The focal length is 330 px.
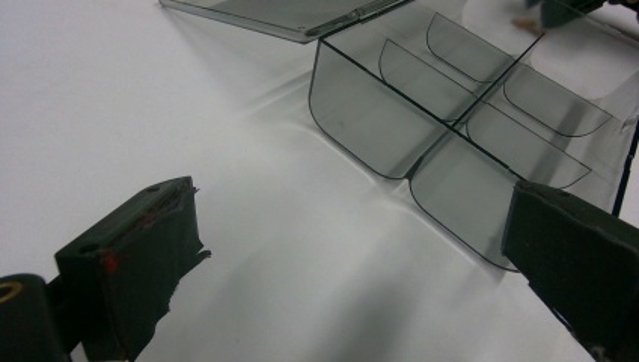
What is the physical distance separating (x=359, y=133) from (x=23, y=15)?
0.618ft

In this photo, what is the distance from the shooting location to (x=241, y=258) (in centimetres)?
12.0

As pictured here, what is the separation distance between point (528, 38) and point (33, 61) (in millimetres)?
342

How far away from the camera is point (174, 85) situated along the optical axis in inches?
6.48

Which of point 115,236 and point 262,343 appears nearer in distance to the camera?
point 115,236

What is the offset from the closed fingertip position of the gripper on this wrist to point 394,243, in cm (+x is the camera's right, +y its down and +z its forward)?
(2.1, 1.8, 2.2)

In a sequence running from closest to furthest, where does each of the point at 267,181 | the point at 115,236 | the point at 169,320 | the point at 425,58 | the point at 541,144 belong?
the point at 115,236, the point at 169,320, the point at 267,181, the point at 541,144, the point at 425,58

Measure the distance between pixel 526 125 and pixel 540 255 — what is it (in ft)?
0.51

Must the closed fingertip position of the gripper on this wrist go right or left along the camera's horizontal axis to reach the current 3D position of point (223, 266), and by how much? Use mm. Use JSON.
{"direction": "left", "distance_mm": 44}

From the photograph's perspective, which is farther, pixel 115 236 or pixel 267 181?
pixel 267 181

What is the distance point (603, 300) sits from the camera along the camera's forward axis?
5.9 centimetres

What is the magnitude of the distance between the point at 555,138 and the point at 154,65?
0.767 ft

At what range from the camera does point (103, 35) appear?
17.6 centimetres

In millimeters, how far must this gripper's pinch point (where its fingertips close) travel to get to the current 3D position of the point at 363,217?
29

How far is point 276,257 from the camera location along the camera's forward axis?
0.403 ft

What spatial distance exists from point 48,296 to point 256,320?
65mm

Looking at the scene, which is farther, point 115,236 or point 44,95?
point 44,95

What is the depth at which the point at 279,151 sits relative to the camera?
152mm

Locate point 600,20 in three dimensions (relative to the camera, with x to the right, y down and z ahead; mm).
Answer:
(288, -165, 333)

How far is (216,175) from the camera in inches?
5.44

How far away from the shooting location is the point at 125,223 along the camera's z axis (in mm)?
64

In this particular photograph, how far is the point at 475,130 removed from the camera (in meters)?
0.19

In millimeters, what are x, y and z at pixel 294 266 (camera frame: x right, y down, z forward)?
(-9, 32, 122)

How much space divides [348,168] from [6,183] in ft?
0.44

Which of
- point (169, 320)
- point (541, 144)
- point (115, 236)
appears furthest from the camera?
point (541, 144)

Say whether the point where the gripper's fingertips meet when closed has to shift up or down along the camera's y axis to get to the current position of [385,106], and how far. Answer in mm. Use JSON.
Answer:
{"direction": "up", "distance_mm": 38}

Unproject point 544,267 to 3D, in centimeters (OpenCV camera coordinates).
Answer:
(5.0, 1.9, 7.2)
